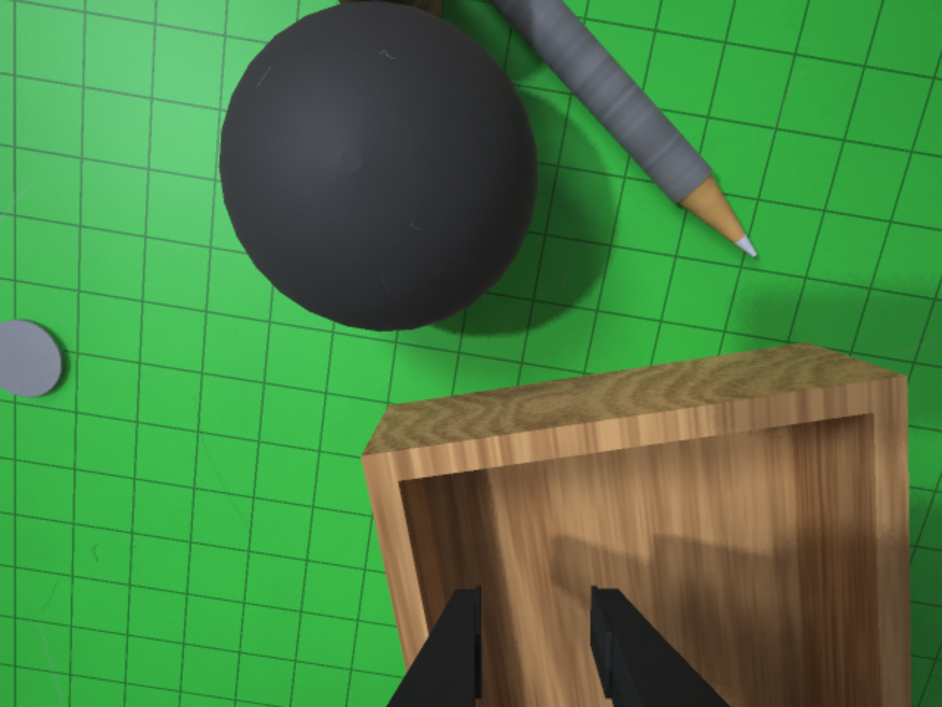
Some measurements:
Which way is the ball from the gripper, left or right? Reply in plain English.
The ball is positioned to the gripper's left.

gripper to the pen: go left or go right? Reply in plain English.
The side of the gripper that the pen is on is the right.

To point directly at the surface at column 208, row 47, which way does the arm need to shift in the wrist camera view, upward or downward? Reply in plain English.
In the wrist camera frame, the gripper points at the surface at column 208, row 47 by going up.

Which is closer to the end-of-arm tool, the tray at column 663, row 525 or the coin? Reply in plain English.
Relative to the fingertips, the closer of the tray and the coin is the tray.

